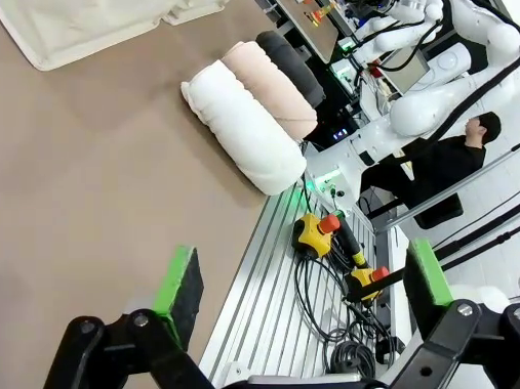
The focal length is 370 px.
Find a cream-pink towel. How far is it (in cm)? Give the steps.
Pixel: (247, 60)
Opposite edges: (234, 46), (311, 131)
Size in the image = √((311 − 234)² + (131 − 46)²) = 115 px
True size ≈ 21.1 cm
Distance from the camera = focal length × true size ÷ size in the image = 370 × 21.1 ÷ 115 = 67.9 cm
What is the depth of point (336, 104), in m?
2.031
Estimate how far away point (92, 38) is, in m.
0.367
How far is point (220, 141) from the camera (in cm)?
52.2
